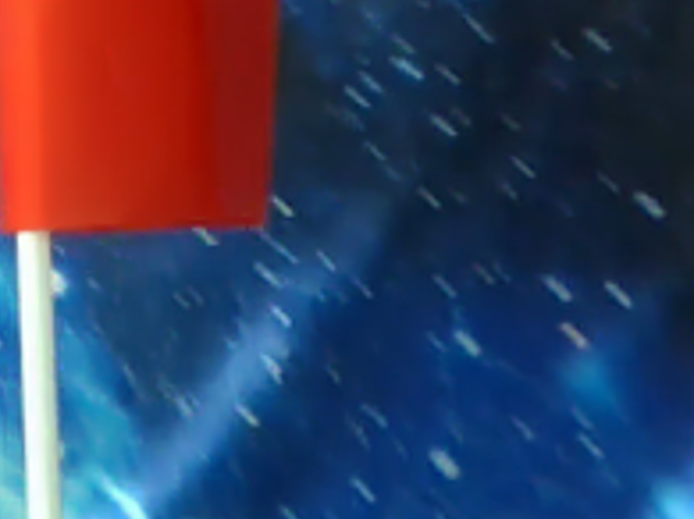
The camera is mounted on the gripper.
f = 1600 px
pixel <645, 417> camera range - 49 centimeters
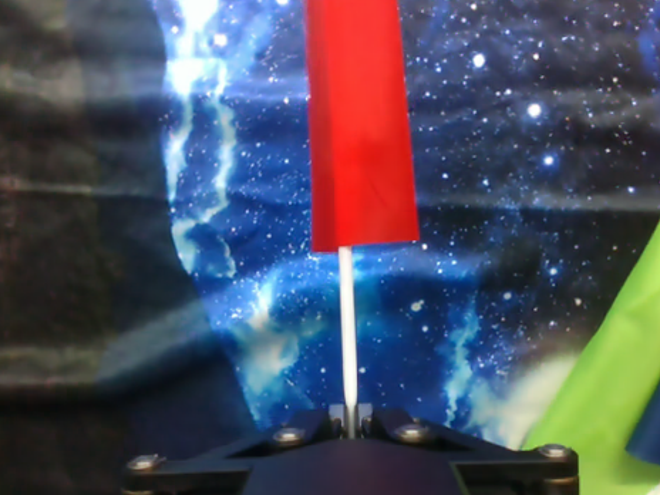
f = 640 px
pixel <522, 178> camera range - 47 centimeters
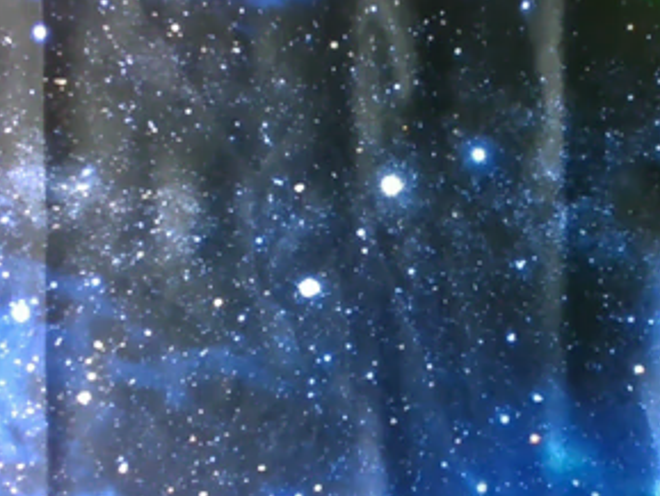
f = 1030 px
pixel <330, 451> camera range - 43 centimeters
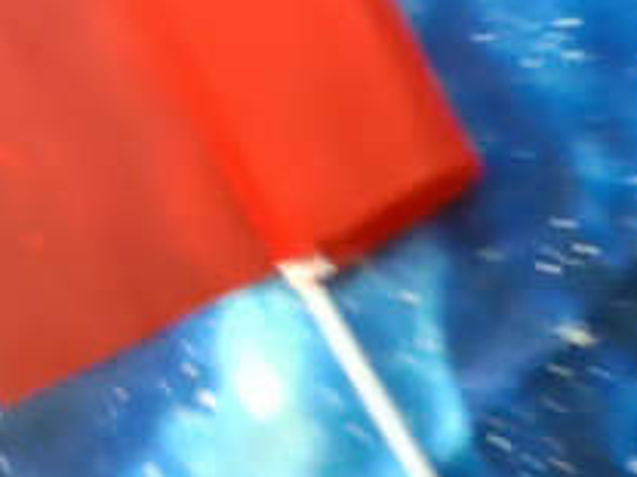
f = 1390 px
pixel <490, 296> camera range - 34 centimeters
